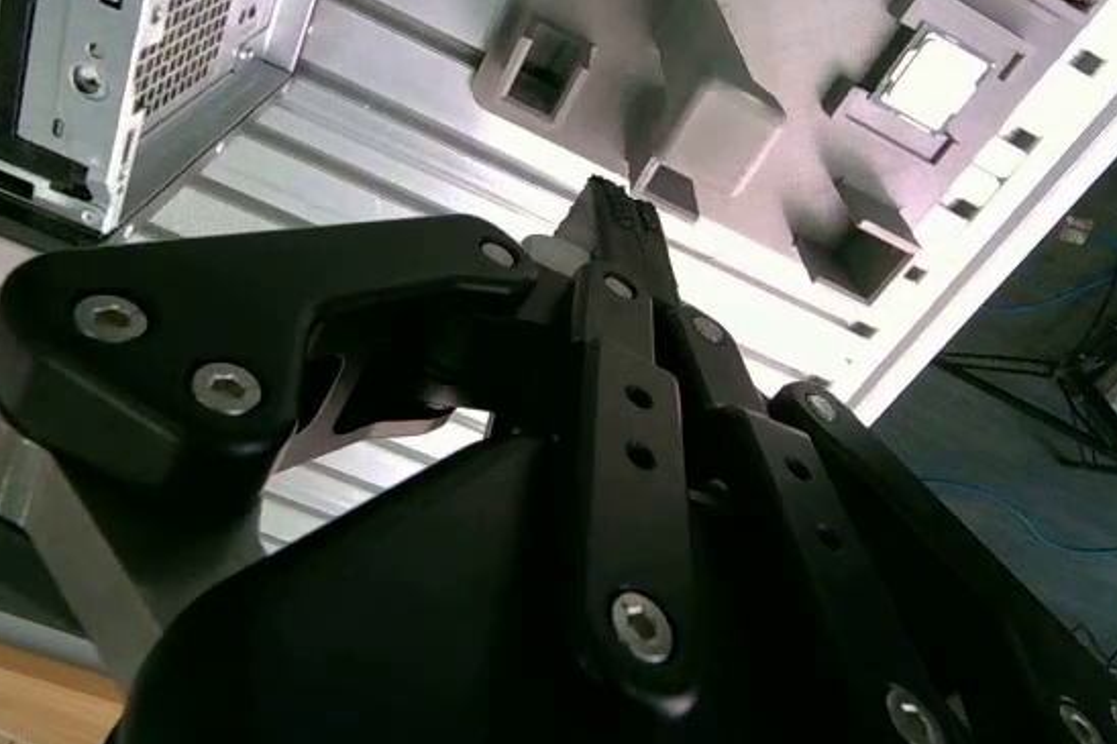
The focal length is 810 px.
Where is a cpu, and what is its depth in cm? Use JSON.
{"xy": [936, 74], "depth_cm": 33.5}
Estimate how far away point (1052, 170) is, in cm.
37.5
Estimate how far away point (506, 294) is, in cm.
11.2
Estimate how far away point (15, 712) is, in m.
0.882
